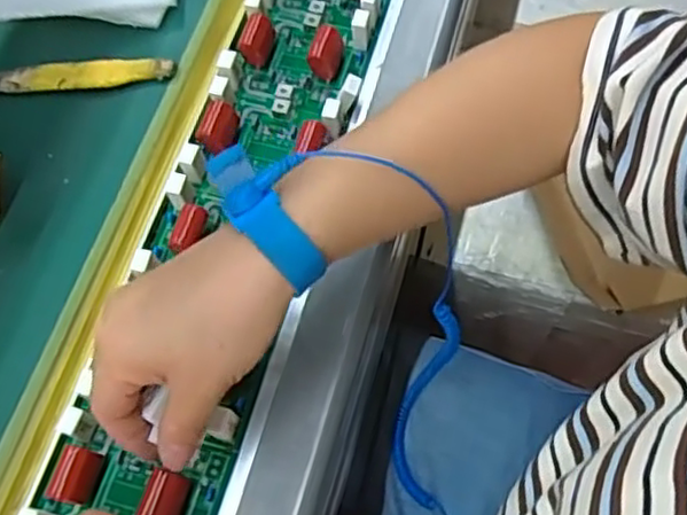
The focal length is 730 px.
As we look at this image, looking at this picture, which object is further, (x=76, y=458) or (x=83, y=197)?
(x=83, y=197)

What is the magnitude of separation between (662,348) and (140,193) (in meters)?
0.309

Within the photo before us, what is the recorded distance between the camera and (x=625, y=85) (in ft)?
1.043

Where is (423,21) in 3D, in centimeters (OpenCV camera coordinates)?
(5.4, -15.8, 48.9)

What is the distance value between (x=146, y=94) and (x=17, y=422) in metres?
0.217

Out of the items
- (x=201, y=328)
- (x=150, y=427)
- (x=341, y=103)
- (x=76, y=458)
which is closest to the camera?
(x=201, y=328)

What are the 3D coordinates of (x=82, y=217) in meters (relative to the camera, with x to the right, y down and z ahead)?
(-0.162, -0.025, 0.460)

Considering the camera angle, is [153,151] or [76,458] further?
[153,151]

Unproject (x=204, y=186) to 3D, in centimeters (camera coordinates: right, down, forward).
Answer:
(-8.7, -4.5, 46.1)

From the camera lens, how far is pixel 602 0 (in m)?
0.777

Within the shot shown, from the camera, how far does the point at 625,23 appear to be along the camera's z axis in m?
0.341

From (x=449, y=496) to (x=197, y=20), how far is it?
0.374 metres

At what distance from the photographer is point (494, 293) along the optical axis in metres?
0.674

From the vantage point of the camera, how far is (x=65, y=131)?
1.570ft

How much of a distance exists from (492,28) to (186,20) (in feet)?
1.289

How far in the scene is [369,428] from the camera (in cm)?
56.5

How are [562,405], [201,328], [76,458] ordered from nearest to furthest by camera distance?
[201,328] < [76,458] < [562,405]

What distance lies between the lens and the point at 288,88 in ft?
1.561

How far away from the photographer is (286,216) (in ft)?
1.013

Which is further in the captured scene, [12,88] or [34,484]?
[12,88]

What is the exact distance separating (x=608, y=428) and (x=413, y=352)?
0.280 m

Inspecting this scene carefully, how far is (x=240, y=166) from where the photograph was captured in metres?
0.316

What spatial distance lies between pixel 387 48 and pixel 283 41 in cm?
7.4
